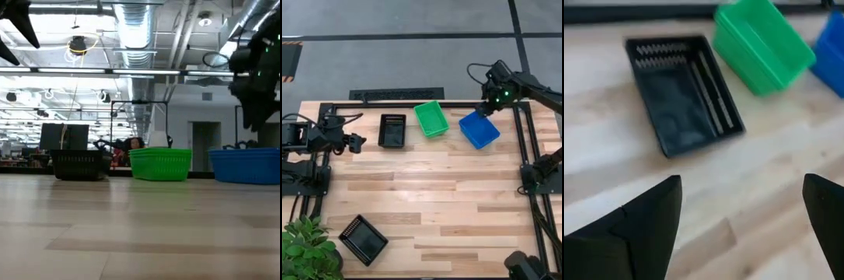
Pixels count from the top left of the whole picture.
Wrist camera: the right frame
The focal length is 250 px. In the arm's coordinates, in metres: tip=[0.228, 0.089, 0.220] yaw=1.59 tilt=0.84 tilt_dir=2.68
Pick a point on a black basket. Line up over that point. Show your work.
Black basket: at (683, 97)
Going straight down, the gripper lands at: (641, 220)
Error right in the image: about 0.039 m
Error up in the image: about 0.173 m
Image right, in the arm's axes = (cos(yaw), sin(yaw)) = (cos(1.59), sin(1.59)) = (-0.019, 1.000)
Image up, in the arm's axes = (-sin(yaw), cos(yaw)) = (-1.000, -0.019)
Move = error right * image right + error up * image up = 0.039 * (-0.019, 1.000) + 0.173 * (-1.000, -0.019) = (-0.174, 0.036) m
Target = tip + move = (0.228, 0.089) + (-0.174, 0.036) = (0.054, 0.125) m
Length of the move = sqrt((-0.174)^2 + 0.036^2) = 0.178 m
Lined up before moving (within 0.02 m)? 0.178 >= 0.02, so no
